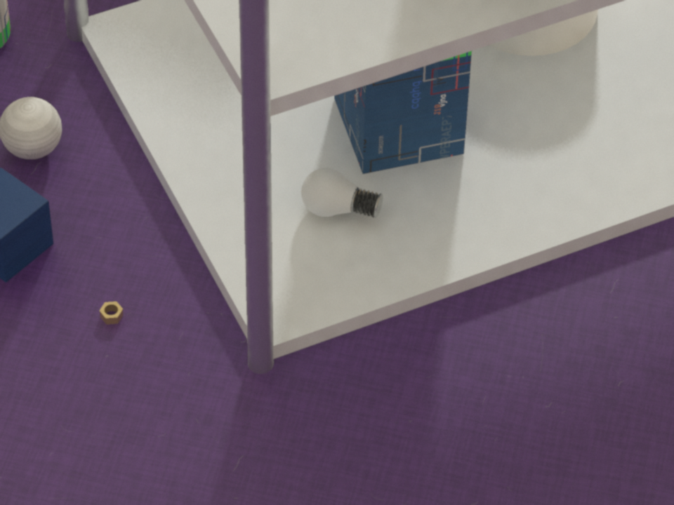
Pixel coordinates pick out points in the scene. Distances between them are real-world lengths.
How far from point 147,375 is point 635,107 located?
38.8cm

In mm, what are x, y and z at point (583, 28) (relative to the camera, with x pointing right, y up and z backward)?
(170, 155, -1742)

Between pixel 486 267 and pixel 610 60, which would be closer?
pixel 486 267

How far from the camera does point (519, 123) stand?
1699 millimetres

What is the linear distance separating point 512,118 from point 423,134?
80 mm

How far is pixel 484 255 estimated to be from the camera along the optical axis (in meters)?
1.625

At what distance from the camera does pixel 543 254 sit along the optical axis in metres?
1.632

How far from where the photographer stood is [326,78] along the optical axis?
1.415 m

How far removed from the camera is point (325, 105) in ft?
5.602

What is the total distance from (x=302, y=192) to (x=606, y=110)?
0.226 m

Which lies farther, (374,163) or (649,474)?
(374,163)

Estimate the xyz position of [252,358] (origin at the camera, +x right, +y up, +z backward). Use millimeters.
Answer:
(-53, -66, -1568)

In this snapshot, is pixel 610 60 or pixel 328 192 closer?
pixel 328 192

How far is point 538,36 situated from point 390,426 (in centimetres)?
32.5

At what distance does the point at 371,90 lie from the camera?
160.7 cm

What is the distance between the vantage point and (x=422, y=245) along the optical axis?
1630mm

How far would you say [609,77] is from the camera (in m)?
1.728
